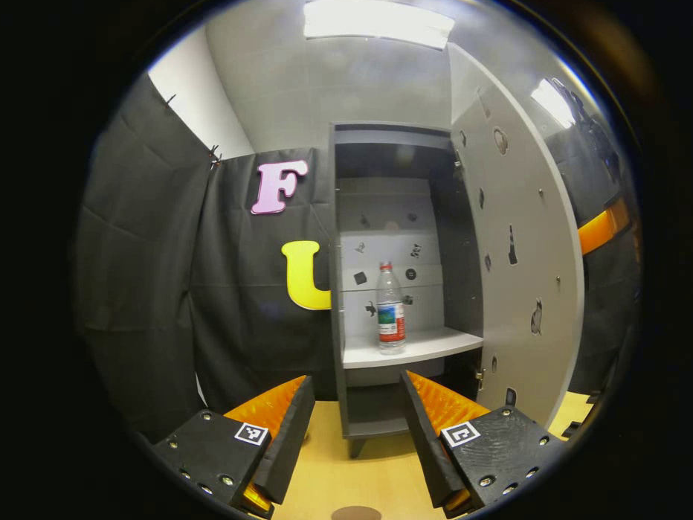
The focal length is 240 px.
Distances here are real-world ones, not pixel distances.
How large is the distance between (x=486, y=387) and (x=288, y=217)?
1029 millimetres

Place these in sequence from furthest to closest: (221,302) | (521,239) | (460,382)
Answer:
(221,302), (460,382), (521,239)

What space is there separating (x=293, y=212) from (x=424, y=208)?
1.860ft

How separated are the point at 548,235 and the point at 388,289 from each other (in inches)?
14.92

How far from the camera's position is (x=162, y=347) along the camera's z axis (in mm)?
702

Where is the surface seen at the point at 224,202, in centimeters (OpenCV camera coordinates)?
(-60.7, -32.3, 104.1)

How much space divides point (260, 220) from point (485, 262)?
91.6 cm

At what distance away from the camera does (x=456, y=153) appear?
0.573m

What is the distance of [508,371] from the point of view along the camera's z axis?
370 millimetres

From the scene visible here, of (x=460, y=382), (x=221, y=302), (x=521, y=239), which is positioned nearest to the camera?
(x=521, y=239)

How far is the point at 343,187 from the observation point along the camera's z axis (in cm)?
81.0

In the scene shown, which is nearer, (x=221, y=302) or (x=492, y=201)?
(x=492, y=201)

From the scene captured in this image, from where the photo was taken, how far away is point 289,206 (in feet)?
3.403

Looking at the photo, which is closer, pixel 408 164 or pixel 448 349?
pixel 448 349

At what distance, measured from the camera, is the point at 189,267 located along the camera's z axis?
98.5cm

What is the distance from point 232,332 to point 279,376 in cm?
30.0

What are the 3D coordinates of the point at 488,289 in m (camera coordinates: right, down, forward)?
(0.345, 0.082, 0.498)

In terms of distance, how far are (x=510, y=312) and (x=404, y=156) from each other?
566 mm

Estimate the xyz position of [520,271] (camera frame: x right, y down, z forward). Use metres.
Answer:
(0.345, 0.025, 0.380)

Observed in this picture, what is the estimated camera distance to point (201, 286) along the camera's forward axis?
93.9 centimetres

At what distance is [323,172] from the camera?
3.586 ft

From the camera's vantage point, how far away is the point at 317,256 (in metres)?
0.993

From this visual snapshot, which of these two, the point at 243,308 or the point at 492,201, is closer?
the point at 492,201
